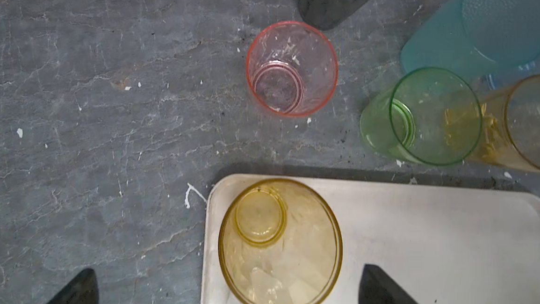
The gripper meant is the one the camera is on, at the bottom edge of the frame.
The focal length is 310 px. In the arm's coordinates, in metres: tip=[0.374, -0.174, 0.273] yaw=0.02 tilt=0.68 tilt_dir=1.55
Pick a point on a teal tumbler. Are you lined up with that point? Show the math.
Teal tumbler: at (487, 33)
Spot straight below the gripper: (224, 231)
Error right in the image ~ 0.222 m
Error up in the image ~ 0.143 m
Image right, in the arm's axes = (cos(yaw), sin(yaw)) = (cos(0.02), sin(0.02)) = (1.000, 0.020)
Image up, in the arm's axes = (-sin(yaw), cos(yaw)) = (-0.020, 1.000)
Move = error right * image right + error up * image up = 0.222 * (1.000, 0.020) + 0.143 * (-0.020, 1.000) = (0.219, 0.147) m
Goal = tip + move = (0.374, -0.174) + (0.219, 0.147) = (0.593, -0.027) m
Length of the move = sqrt(0.219**2 + 0.147**2) = 0.264 m
Lined up (within 0.02 m)? 0.264 >= 0.02, so no
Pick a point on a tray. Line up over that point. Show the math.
Tray: at (465, 245)
Spot straight below the gripper: (224, 231)
Error right in the image ~ 0.265 m
Error up in the image ~ -0.036 m
Image right, in the arm's axes = (cos(yaw), sin(yaw)) = (cos(0.02), sin(0.02)) = (1.000, 0.020)
Image up, in the arm's axes = (-sin(yaw), cos(yaw)) = (-0.020, 1.000)
Move = error right * image right + error up * image up = 0.265 * (1.000, 0.020) + (-0.036) * (-0.020, 1.000) = (0.266, -0.031) m
Goal = tip + move = (0.374, -0.174) + (0.266, -0.031) = (0.640, -0.205) m
Length of the move = sqrt(0.266**2 + (-0.031)**2) = 0.268 m
Lined up to begin with (within 0.02 m)? 0.268 >= 0.02, so no
